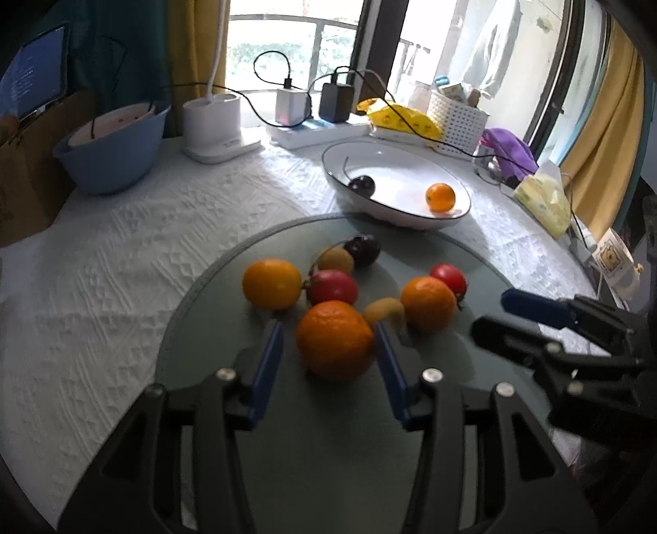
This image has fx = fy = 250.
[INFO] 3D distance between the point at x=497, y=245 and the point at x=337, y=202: 202 mm
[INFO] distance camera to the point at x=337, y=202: 256 mm
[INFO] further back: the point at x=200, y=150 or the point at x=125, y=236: the point at x=200, y=150
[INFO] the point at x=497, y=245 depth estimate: 254 mm
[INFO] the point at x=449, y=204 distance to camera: 244 mm
